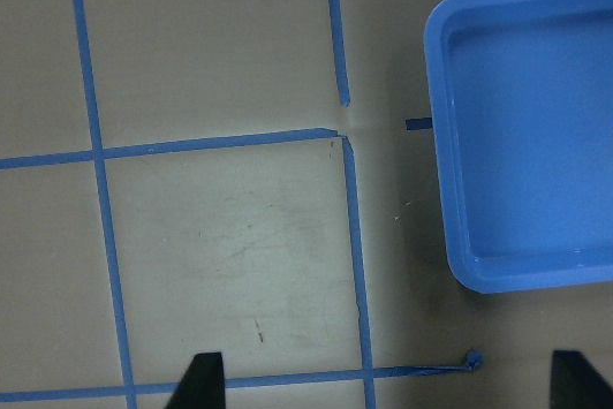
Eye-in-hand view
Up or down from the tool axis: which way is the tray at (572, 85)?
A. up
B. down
A
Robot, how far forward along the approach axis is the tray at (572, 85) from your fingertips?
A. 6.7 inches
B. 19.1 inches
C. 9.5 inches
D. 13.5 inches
D
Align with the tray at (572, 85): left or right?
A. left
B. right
B
